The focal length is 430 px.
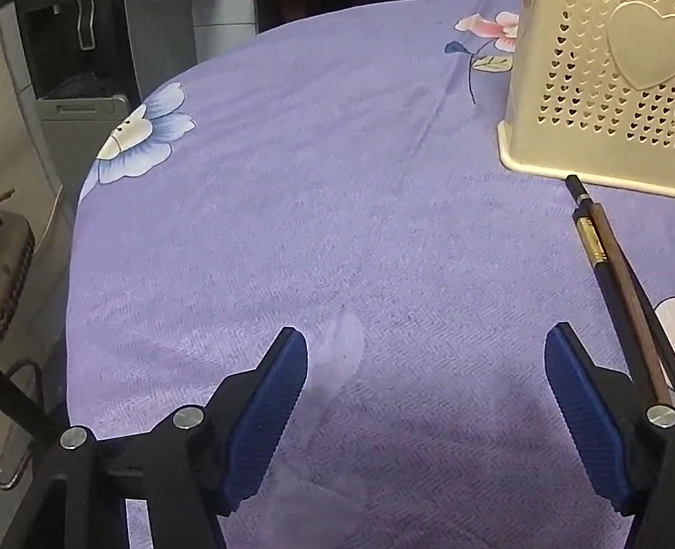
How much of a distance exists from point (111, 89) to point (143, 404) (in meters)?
0.80

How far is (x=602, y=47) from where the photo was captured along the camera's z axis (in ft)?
0.54

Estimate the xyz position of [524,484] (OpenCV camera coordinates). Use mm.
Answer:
(60, 75, 127)

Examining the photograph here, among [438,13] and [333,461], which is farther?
[438,13]

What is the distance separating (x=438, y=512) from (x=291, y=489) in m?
0.05

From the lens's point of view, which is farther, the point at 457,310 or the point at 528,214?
the point at 528,214

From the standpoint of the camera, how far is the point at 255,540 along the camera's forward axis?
12.3 centimetres

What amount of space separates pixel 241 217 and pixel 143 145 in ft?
0.39

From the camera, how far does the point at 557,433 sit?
137 millimetres

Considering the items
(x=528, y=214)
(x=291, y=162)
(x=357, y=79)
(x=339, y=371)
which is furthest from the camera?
(x=357, y=79)

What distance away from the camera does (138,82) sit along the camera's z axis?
733 mm

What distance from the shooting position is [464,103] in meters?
0.29

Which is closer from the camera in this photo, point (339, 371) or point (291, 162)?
point (339, 371)

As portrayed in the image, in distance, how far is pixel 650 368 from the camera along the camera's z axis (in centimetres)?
14.0

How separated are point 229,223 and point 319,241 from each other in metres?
0.05

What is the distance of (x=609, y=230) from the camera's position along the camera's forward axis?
0.615 feet

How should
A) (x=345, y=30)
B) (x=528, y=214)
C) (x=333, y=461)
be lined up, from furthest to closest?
(x=345, y=30), (x=528, y=214), (x=333, y=461)

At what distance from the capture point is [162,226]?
0.734 ft

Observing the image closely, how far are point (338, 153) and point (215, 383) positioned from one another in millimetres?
157

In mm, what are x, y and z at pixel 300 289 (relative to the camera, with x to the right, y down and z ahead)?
(-16, 7, 191)

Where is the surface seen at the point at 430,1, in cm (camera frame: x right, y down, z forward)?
(11.0, -36.0, 48.2)

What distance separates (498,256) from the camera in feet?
0.64
